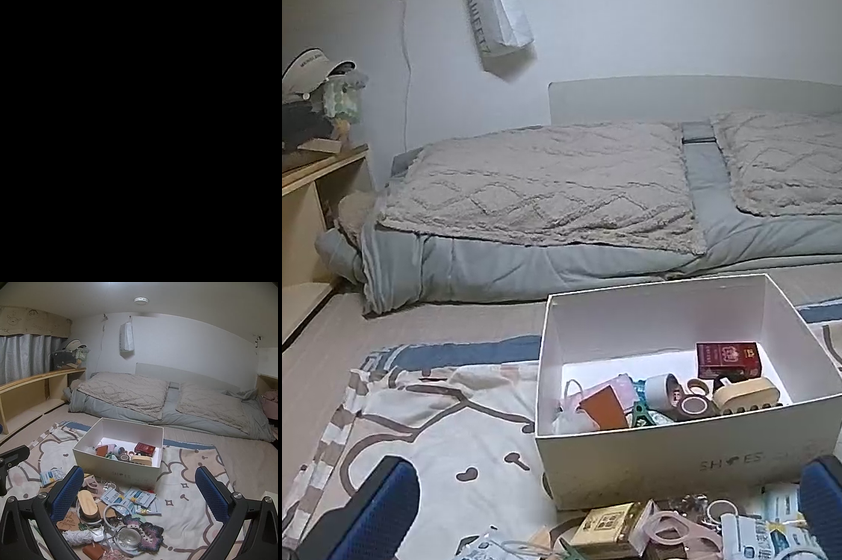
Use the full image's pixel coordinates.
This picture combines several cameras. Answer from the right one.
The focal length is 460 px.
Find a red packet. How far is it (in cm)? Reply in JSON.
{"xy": [728, 360], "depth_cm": 60.5}
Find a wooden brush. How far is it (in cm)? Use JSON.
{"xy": [748, 395], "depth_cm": 51.9}
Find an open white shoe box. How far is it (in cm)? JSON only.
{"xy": [688, 457], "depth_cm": 41.6}
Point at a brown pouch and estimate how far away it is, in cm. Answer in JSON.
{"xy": [606, 407], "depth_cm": 53.6}
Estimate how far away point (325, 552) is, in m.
0.070
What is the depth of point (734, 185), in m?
1.022
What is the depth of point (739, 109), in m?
1.182
